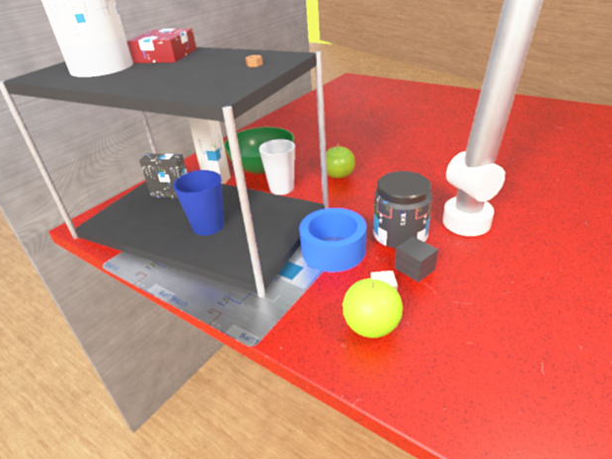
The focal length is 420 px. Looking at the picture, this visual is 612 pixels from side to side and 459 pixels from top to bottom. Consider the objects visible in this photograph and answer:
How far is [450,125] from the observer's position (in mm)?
1041

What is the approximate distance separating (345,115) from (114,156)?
59.7 centimetres

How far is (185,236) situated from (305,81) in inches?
40.43

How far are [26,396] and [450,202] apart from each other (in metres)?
1.594

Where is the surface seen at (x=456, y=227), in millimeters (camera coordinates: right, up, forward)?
(243, 3, 683)

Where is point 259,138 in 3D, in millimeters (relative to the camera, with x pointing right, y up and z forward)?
(-107, 207, 966)

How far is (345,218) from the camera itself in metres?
0.680

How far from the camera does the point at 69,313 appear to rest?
1050mm

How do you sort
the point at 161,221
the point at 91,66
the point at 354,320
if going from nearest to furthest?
the point at 354,320
the point at 91,66
the point at 161,221

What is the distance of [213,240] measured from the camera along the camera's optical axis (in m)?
0.698

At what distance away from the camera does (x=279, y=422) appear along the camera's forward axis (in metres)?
1.352

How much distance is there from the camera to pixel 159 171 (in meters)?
0.788

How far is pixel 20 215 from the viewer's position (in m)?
0.890

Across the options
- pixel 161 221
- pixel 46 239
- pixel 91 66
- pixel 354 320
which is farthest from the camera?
pixel 46 239

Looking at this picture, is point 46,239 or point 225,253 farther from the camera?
point 46,239

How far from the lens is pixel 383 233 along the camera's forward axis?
663 mm

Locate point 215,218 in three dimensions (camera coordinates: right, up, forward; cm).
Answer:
(-14.8, 1.8, 69.7)

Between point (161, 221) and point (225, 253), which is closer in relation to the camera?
point (225, 253)

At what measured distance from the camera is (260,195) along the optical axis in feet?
2.633

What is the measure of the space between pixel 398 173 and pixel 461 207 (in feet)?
0.384

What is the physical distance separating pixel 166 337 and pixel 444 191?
988mm

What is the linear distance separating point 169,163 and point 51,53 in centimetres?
35.4
